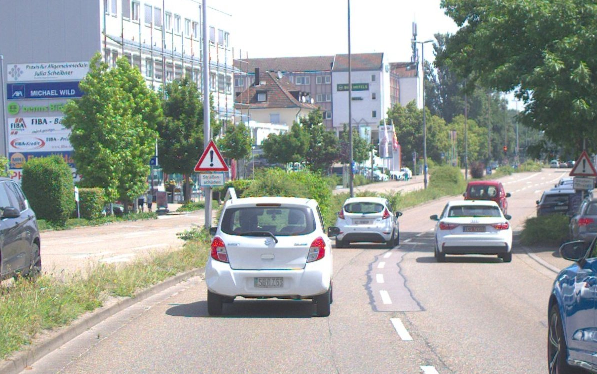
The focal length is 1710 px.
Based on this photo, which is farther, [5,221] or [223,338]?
[5,221]

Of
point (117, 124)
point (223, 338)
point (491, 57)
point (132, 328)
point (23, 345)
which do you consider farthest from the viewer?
point (117, 124)

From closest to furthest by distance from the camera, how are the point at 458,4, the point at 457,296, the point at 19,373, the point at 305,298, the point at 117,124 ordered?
the point at 19,373 < the point at 305,298 < the point at 457,296 < the point at 458,4 < the point at 117,124

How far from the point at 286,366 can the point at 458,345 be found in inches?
113

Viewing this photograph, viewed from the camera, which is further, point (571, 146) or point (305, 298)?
point (571, 146)

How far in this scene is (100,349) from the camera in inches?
658

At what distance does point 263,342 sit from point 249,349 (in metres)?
0.89

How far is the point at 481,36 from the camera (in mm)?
56077

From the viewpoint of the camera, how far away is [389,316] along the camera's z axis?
21.6 metres

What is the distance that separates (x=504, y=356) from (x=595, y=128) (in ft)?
107

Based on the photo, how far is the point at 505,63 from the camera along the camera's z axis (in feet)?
166

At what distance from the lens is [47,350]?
15487mm

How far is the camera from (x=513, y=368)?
50.1 feet

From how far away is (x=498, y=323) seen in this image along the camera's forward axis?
813 inches

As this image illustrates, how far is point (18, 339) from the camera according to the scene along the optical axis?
1548cm

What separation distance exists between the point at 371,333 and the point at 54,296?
396 cm

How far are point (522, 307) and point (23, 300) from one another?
25.4 ft

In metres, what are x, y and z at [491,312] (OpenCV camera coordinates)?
(2.52, 1.62, 22.44)

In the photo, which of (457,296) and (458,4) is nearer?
(457,296)

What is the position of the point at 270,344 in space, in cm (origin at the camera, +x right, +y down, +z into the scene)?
(-28, 161, 1764)

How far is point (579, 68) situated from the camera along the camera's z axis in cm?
4938

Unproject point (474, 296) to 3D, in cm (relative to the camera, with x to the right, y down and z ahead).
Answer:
(264, 163, 2578)

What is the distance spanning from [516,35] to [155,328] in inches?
1239
